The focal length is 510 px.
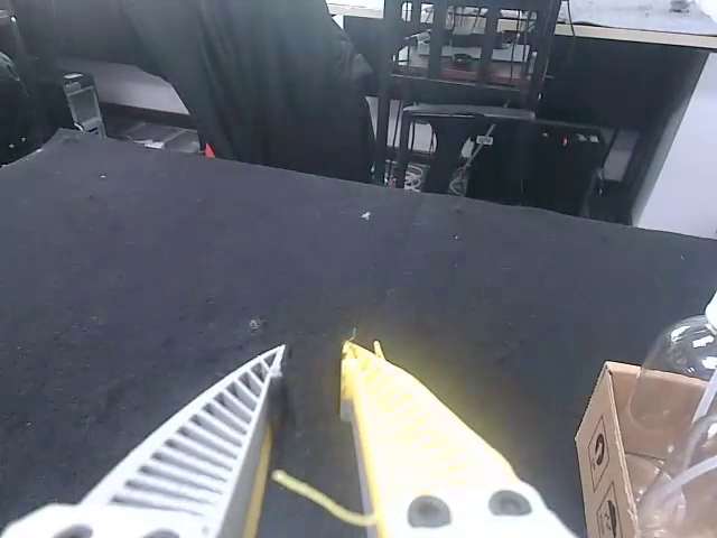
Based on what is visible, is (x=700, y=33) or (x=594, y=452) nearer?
(x=594, y=452)

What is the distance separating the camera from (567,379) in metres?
0.278

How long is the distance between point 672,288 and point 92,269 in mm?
394

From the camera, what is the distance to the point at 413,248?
1.241 ft

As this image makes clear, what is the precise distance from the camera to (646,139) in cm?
150.2

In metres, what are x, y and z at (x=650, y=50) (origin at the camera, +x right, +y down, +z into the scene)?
(0.814, -0.567, 1.364)

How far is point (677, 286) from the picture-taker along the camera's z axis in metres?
0.345

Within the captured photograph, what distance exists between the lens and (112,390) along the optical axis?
0.268 metres

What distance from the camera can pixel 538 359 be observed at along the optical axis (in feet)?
0.950

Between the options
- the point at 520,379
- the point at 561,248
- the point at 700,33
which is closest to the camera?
the point at 520,379

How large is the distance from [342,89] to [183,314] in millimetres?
684

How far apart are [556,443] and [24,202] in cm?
43.1

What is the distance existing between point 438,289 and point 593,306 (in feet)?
0.321

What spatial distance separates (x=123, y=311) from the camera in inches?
12.50

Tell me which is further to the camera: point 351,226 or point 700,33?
point 700,33

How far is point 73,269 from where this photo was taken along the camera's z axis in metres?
0.353

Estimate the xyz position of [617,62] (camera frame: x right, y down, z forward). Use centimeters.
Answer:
(74.3, -54.9, 139.9)
